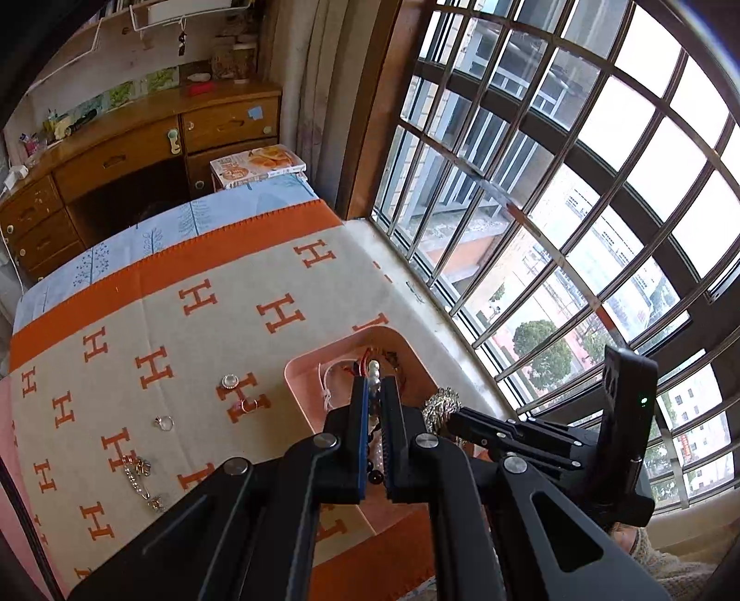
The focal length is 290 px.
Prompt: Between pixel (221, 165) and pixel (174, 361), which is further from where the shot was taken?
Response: Pixel (221, 165).

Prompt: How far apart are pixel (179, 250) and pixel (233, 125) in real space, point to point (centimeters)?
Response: Approximately 64.7 cm.

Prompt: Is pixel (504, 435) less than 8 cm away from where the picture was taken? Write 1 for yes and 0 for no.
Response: 0

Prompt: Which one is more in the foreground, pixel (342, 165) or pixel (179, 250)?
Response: Pixel (179, 250).

